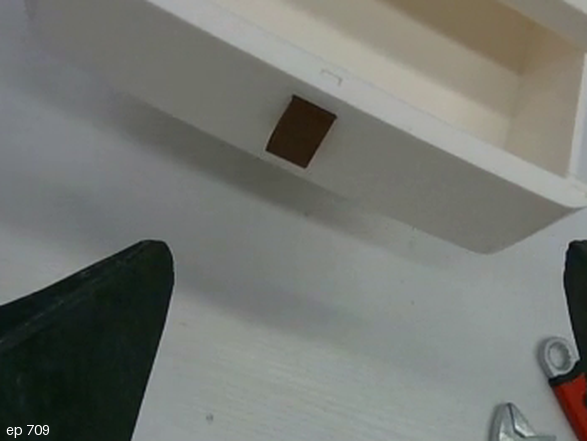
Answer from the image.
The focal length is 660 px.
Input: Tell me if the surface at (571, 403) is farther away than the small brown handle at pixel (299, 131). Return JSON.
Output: {"value": true}
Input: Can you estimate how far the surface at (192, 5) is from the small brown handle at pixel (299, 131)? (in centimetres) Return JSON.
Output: {"value_cm": 6.4}
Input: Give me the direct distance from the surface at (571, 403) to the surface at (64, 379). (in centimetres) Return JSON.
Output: {"value_cm": 45.6}
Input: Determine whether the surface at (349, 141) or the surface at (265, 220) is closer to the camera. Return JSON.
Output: {"value": "surface at (349, 141)"}
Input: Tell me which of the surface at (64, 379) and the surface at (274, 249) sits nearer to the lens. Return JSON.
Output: {"value": "surface at (64, 379)"}
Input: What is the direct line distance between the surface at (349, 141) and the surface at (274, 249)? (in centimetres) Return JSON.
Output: {"value_cm": 20.3}
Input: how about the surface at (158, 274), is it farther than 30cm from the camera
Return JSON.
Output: {"value": false}
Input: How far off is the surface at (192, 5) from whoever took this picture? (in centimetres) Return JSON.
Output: {"value_cm": 24.6}
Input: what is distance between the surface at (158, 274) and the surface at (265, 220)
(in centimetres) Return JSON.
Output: {"value_cm": 32.5}
